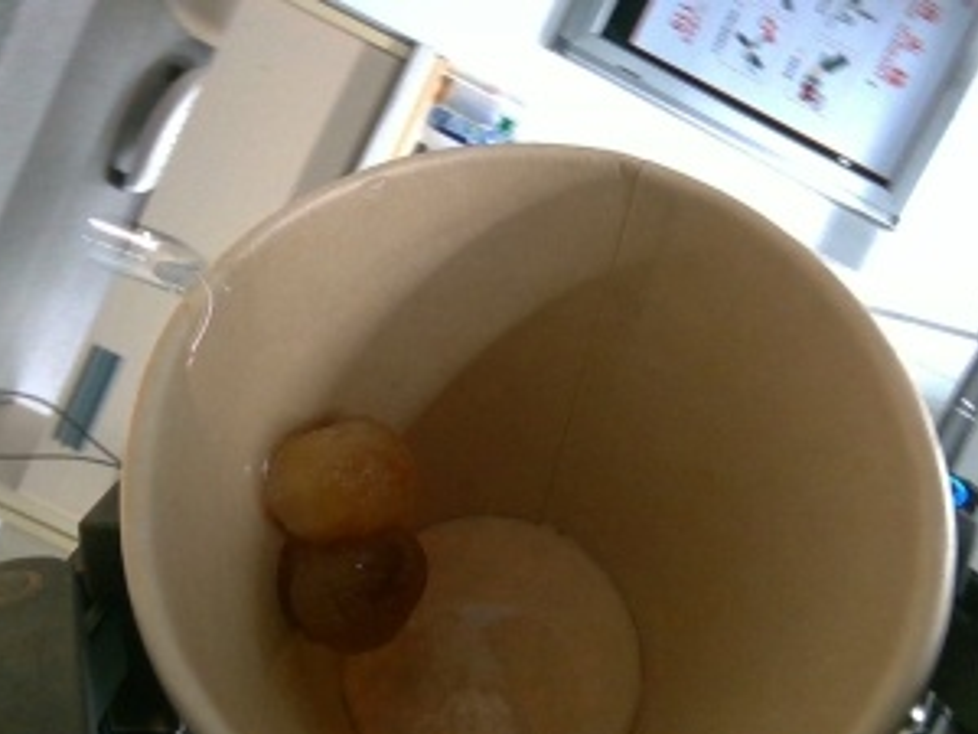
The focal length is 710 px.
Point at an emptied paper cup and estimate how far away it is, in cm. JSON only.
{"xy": [634, 376], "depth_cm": 11.9}
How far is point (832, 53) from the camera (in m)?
1.439
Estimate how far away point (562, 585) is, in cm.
15.0
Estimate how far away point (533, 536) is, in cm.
16.0
